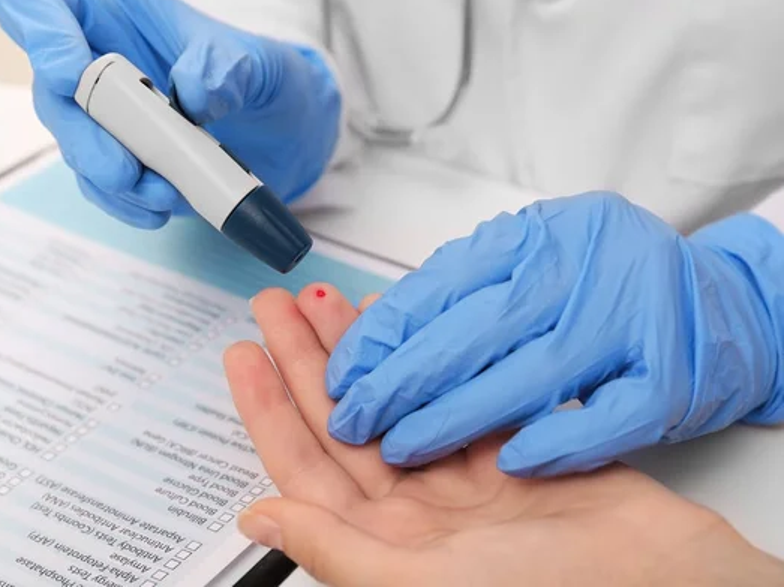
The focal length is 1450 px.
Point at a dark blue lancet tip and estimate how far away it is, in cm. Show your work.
Position in the image: (267, 231)
Edges: (239, 204), (302, 259)
Apparent size = √((302 − 239)² + (259 − 204)²) = 84 px
Physical size ≈ 2.6 cm
Distance from the camera = focal length × physical size ÷ apparent size = 1450 × 2.6 ÷ 84 = 44.9 cm
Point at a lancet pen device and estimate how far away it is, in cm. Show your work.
Position in the image: (192, 162)
Edges: (87, 69), (300, 258)
Apparent size = √((300 − 87)² + (258 − 69)²) = 285 px
Physical size ≈ 8.8 cm
Distance from the camera = focal length × physical size ÷ apparent size = 1450 × 8.8 ÷ 285 = 44.8 cm
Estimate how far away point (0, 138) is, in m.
0.606
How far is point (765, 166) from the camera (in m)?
0.514
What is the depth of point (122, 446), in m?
0.453
